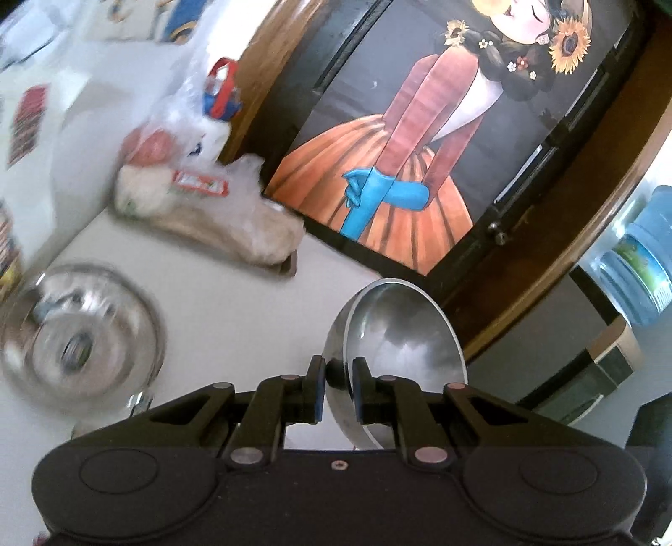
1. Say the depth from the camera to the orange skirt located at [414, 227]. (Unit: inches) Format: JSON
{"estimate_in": 36.9}
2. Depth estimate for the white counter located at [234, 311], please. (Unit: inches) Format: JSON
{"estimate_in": 14.8}
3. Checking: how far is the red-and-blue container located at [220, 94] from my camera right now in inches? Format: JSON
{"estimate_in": 14.7}
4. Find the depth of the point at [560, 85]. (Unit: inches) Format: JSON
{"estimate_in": 24.4}
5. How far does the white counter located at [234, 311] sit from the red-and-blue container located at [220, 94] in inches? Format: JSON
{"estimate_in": 12.5}
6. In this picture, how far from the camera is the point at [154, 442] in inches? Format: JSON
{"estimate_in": 2.2}
